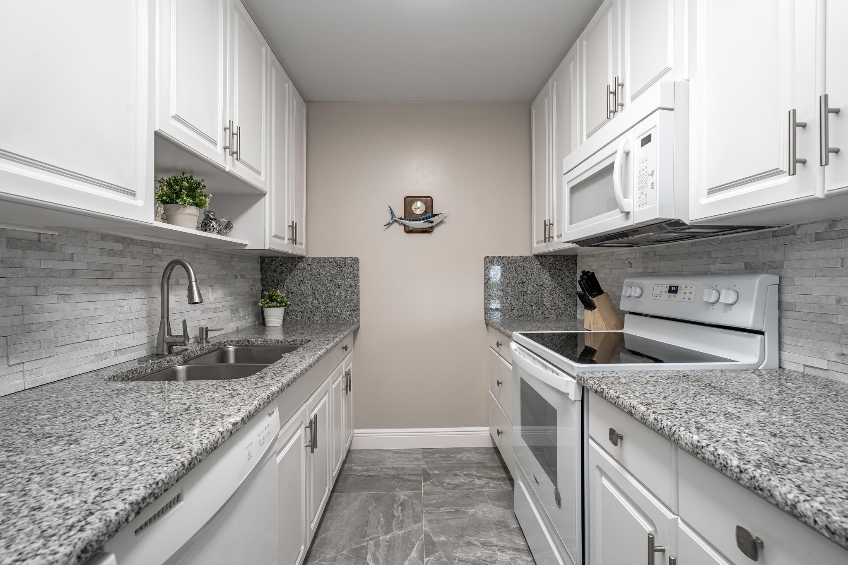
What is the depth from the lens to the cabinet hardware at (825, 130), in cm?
73.7
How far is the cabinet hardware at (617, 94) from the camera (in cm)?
149.6
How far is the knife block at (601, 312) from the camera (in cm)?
208.9
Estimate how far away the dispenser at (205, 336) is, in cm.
179.8
